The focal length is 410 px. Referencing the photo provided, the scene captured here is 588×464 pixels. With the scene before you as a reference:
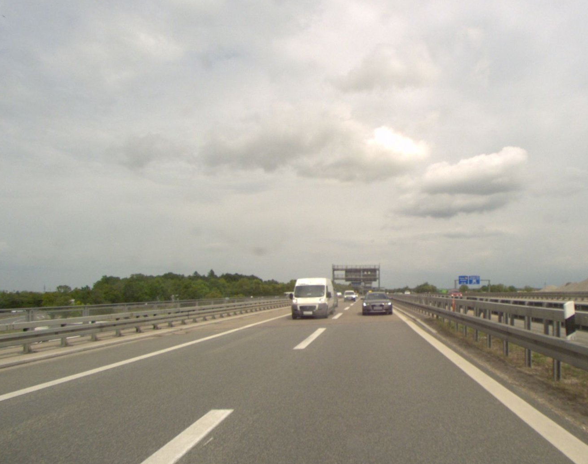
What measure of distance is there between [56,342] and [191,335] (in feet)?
17.4

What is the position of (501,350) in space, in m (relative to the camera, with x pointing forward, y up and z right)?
(8.61, -2.70, 4.82)

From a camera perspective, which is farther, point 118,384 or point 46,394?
point 118,384

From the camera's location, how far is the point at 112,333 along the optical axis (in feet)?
48.9

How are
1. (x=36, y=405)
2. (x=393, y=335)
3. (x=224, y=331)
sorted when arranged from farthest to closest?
(x=224, y=331) → (x=393, y=335) → (x=36, y=405)

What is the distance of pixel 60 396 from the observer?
7414 mm

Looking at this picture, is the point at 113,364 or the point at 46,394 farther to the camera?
the point at 113,364

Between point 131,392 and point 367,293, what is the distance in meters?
23.0

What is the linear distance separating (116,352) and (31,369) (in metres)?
2.55

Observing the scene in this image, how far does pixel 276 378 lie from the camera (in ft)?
25.5

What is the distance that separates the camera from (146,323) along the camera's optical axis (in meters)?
17.1

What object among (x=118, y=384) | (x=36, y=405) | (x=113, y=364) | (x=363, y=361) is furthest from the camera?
(x=113, y=364)

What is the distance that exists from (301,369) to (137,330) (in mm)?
10393

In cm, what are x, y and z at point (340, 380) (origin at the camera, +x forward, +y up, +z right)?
(723, -273, 86)

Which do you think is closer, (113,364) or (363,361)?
(363,361)

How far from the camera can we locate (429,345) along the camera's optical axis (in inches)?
400

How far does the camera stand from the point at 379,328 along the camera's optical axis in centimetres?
1536

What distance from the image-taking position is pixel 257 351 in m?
11.6

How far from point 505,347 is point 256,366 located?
5751 mm

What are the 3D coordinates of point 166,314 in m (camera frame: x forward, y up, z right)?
(19.12, -3.73, -5.51)

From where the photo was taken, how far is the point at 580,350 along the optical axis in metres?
8.38

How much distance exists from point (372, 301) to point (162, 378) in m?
19.7

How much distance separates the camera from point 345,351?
10.8 metres
